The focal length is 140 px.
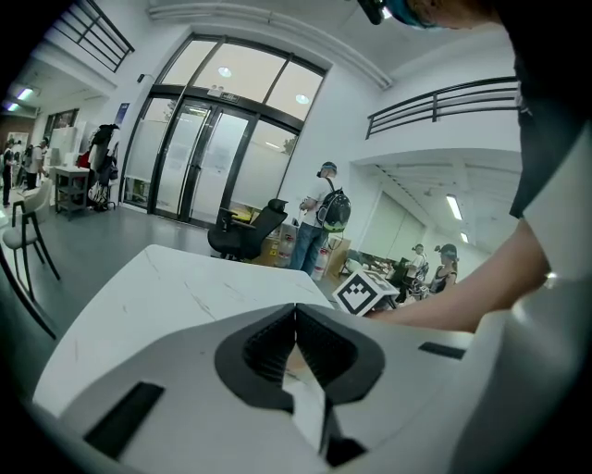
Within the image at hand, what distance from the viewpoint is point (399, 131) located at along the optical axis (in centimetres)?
157.4

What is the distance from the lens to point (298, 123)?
2.36m

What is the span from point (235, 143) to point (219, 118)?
2.058 ft

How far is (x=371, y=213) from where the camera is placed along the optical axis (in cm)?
327.2

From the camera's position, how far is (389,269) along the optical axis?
3948mm

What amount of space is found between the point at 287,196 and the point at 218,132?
6.083ft

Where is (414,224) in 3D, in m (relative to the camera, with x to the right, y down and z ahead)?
(4.166, -0.419, 3.969)

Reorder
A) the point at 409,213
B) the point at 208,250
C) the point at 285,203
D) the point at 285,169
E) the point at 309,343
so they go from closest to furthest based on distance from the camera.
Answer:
the point at 309,343 < the point at 285,203 < the point at 208,250 < the point at 285,169 < the point at 409,213

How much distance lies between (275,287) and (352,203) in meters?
3.06

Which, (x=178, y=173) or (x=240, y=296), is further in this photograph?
(x=178, y=173)

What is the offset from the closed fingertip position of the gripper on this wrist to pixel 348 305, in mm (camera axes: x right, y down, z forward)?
(77, 56, 92)

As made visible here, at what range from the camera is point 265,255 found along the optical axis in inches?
79.86

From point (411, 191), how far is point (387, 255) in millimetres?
2076

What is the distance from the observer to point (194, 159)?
2.11 meters

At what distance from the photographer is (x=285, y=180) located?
8.543 ft

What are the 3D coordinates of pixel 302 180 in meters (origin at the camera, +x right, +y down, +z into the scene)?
(0.142, -1.115, 2.637)

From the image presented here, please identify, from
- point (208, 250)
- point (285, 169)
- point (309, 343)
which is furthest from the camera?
point (285, 169)

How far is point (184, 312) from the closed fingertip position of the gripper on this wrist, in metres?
0.32

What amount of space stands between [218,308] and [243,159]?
9.198ft

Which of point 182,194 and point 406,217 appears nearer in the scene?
point 182,194

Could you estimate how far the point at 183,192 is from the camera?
7.268 feet

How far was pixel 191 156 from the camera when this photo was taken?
6.750 feet

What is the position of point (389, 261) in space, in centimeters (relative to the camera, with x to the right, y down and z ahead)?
(315.7, 83.1, 408.6)

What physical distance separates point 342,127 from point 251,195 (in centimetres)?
242.5

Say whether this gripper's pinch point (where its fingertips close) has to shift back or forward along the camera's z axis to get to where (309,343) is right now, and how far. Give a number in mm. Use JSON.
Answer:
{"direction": "back", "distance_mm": 29}

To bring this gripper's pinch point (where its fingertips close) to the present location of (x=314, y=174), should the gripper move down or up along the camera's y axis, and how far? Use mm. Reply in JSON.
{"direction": "up", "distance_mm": 1296}

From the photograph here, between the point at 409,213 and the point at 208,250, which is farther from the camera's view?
the point at 409,213
